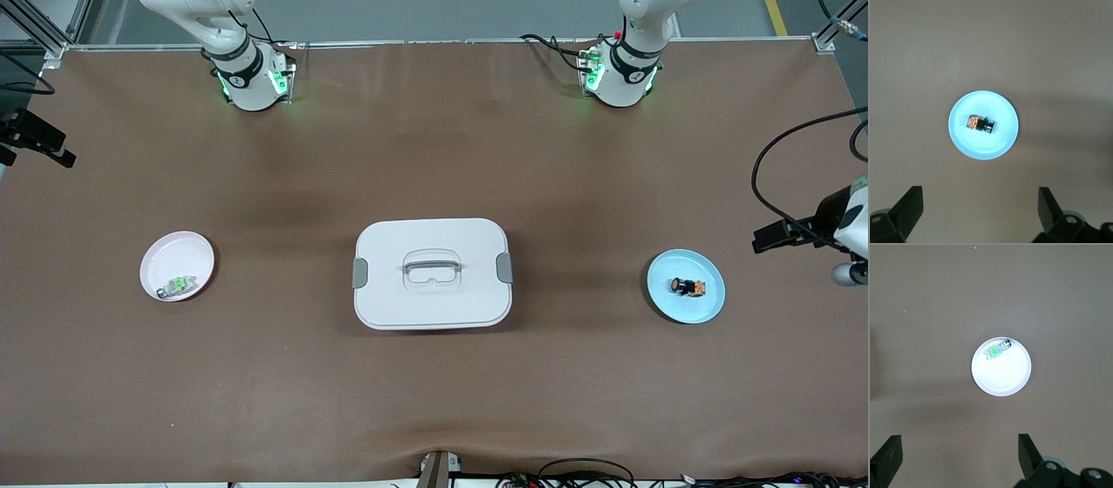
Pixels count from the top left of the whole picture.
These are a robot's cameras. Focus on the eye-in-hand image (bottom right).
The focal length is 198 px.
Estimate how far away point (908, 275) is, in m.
0.62
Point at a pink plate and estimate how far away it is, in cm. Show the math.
Position in the image: (1003, 383)
Edges: (980, 345), (1022, 387)
Apparent size = sqrt((1022 - 980)^2 + (387 - 345)^2) = 59 px
True size: about 18.6 cm
Depth = focal length * true size / apparent size = 198 * 18.6 / 59 = 62.4 cm
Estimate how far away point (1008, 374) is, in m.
0.63
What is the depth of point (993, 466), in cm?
66.5
